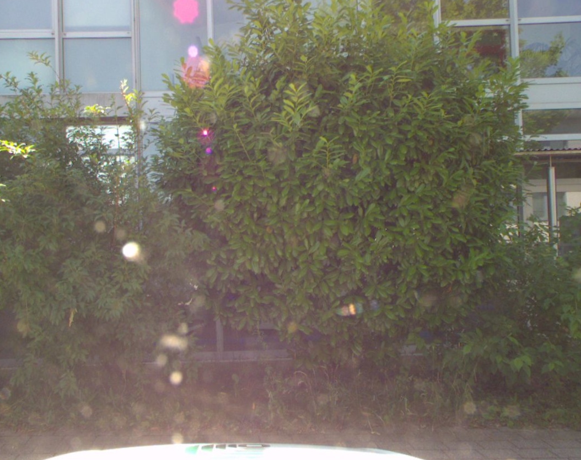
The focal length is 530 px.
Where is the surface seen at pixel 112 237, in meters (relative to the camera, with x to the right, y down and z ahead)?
(-1.59, 0.07, 4.54)

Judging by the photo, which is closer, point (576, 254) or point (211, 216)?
point (211, 216)

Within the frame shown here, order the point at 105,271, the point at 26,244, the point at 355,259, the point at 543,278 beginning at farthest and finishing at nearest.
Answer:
1. the point at 543,278
2. the point at 355,259
3. the point at 105,271
4. the point at 26,244

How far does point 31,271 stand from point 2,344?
4.33 feet

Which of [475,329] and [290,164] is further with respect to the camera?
[475,329]

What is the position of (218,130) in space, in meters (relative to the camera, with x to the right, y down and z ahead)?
(-0.62, -0.81, 4.41)

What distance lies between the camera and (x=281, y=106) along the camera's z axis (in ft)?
14.5

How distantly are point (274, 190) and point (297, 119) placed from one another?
22.3 inches

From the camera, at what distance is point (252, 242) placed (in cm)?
446

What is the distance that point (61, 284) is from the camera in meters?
4.05

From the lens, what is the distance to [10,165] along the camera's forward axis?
4646 millimetres

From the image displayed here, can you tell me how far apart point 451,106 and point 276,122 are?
1.58 meters

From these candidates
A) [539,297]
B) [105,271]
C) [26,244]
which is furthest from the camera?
[539,297]

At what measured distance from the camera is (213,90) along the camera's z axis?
4.24 meters

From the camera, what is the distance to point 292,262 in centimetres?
443

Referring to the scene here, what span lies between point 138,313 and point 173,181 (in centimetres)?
147

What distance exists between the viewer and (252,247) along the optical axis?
4390mm

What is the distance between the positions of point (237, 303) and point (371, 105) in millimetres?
1947

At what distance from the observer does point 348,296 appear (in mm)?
4599

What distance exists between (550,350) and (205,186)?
3184 millimetres

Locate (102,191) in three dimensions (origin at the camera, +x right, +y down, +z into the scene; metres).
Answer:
(-1.59, -0.32, 4.32)

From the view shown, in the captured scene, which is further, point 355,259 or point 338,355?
point 338,355

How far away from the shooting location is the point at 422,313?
4980mm
